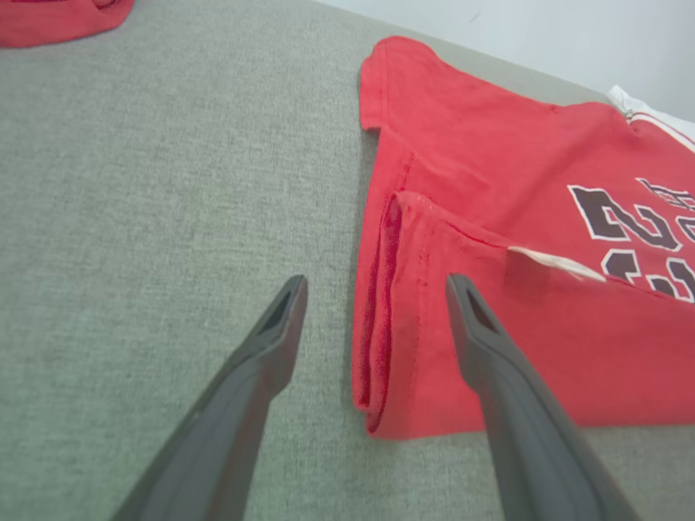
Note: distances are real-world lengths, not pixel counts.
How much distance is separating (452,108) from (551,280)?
13.9 centimetres

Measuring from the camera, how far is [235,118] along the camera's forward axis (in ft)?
0.61

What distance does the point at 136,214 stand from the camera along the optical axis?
0.14m

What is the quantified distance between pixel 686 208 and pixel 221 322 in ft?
1.13

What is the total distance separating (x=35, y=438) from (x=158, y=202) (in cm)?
8.9

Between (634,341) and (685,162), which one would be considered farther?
(685,162)

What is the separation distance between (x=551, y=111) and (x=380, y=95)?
0.15 metres

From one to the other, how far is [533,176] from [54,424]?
24.7 centimetres

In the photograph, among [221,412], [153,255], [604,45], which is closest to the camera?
[221,412]

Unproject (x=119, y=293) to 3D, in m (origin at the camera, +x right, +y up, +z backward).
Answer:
(-0.078, -0.012, -0.126)

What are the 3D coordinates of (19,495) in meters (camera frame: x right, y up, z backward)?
(-0.090, -0.064, -0.094)

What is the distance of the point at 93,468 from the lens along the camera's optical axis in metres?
0.10

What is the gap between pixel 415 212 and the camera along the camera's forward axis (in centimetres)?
15.2

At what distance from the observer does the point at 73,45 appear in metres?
0.19

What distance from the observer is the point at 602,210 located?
21.8cm

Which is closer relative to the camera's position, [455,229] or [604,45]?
[455,229]

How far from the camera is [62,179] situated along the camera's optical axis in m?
0.14

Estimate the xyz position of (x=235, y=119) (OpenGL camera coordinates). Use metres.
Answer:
(-0.055, 0.071, -0.184)

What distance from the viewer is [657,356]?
0.533ft

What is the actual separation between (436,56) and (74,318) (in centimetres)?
27.7

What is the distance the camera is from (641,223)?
0.728 feet

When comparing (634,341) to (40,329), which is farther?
(634,341)

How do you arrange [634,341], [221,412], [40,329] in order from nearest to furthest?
[221,412] → [40,329] → [634,341]
